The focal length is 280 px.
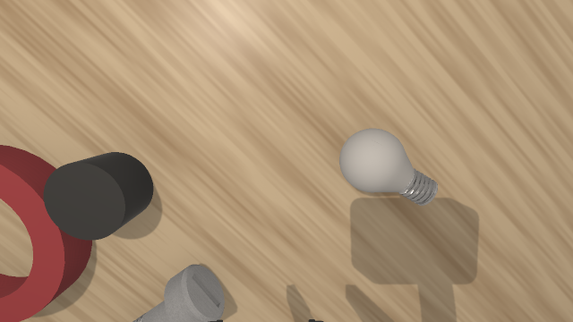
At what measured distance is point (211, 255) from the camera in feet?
0.634

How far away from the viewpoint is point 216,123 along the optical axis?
17.5cm

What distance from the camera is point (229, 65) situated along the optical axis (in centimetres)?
16.8

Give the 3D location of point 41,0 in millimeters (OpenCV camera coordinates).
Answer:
(-141, -92, 162)

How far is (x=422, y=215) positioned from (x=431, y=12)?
0.122 metres

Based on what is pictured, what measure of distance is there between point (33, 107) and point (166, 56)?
91mm

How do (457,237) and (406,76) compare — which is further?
(457,237)

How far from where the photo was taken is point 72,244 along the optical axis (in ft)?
0.570

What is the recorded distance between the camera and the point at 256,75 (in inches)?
6.63

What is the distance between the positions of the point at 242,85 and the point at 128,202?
0.304ft

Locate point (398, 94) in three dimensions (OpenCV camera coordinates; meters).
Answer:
(0.067, -0.040, 0.169)

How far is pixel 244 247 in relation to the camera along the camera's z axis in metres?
0.192

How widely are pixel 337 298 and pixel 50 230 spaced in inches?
7.30

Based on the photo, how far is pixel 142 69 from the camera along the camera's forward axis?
0.555ft

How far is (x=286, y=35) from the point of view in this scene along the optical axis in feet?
0.537

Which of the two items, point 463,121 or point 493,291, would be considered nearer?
point 463,121

